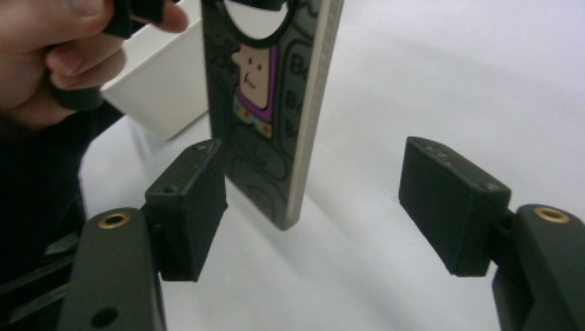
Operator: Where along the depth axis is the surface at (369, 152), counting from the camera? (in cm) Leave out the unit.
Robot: 25.1
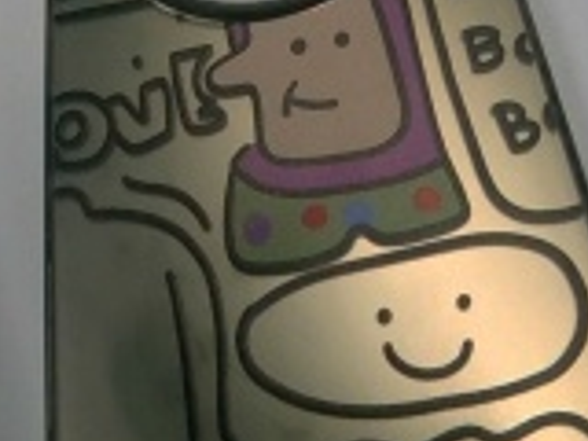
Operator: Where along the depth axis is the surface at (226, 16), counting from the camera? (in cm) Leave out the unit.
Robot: 12.9
